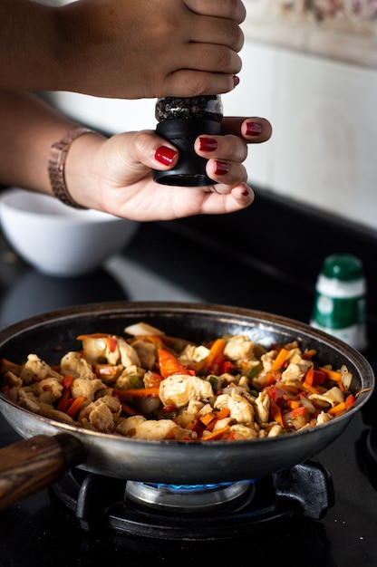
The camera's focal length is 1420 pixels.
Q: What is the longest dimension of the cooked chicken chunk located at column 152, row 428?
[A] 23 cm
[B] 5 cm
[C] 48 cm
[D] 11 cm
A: [B]
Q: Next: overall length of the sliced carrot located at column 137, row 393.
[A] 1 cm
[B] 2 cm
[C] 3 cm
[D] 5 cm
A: [C]
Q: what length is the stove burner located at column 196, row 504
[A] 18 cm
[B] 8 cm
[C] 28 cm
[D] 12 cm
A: [A]
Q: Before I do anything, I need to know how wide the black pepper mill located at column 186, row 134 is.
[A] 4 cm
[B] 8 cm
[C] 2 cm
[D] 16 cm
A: [A]
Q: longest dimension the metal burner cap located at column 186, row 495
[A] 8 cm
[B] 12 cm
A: [A]
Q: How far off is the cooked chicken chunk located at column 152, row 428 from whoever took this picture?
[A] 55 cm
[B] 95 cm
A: [B]
